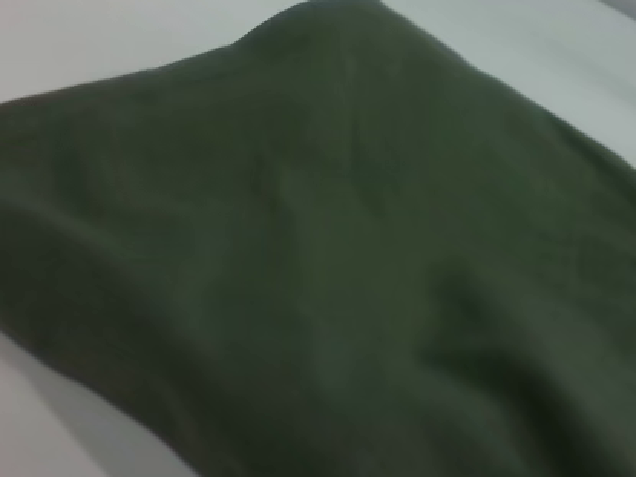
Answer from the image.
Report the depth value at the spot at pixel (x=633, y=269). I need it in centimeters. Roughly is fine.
Approximately 35 cm

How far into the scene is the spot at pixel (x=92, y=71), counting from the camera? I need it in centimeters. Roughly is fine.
Approximately 39 cm

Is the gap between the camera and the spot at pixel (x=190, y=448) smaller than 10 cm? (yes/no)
No

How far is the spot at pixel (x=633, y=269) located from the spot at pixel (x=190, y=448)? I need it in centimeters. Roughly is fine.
Approximately 19 cm

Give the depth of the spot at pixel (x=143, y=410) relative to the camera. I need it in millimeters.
Approximately 235 mm

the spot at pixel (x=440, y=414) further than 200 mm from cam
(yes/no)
Yes

